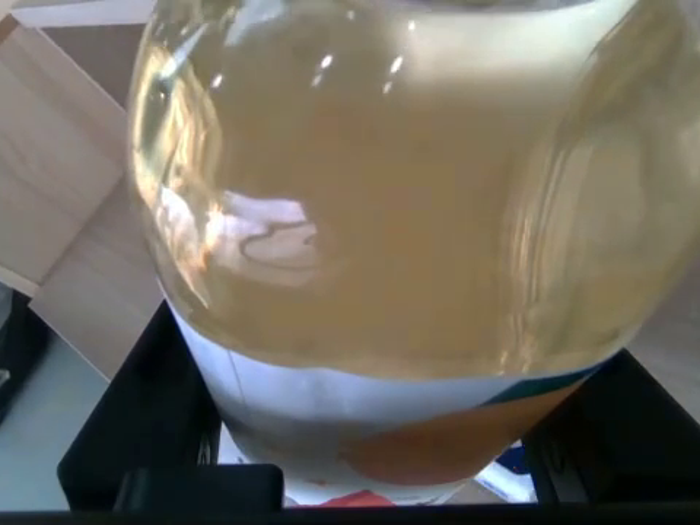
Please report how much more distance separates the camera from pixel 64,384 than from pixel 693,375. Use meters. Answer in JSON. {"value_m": 1.247}
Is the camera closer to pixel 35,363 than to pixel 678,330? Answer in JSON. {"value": false}
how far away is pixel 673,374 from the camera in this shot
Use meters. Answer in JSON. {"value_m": 0.348}
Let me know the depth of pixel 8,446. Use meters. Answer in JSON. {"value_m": 1.516}
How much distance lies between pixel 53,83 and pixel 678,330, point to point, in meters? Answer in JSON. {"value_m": 0.764}
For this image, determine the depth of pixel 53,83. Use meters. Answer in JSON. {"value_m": 0.627}
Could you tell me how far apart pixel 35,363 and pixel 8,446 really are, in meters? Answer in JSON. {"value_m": 0.293}
